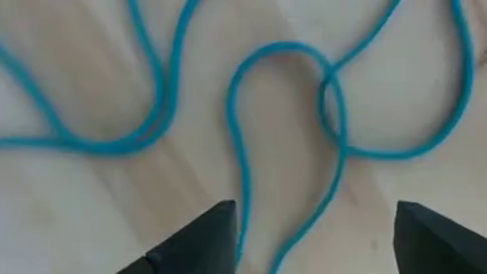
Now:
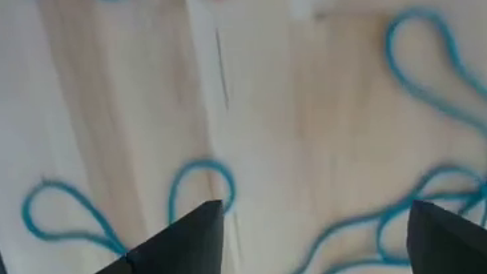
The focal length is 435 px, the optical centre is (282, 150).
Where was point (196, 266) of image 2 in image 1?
on the gripper
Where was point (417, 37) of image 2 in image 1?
out of view
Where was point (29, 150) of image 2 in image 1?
out of view
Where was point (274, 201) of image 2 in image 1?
out of view
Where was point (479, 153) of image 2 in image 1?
out of view
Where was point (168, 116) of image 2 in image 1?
out of view
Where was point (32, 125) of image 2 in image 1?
out of view
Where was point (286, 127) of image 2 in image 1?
out of view
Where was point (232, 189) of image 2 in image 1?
out of view
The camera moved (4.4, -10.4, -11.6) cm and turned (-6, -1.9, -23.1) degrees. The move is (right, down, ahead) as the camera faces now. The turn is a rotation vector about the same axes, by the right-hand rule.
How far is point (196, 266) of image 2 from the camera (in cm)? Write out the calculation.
In image 1: it moves with the camera, so can't triangulate
Depth ≈ 7.9 cm
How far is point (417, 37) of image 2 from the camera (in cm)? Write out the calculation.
In image 1: out of view, so can't triangulate
Depth ≈ 18.2 cm
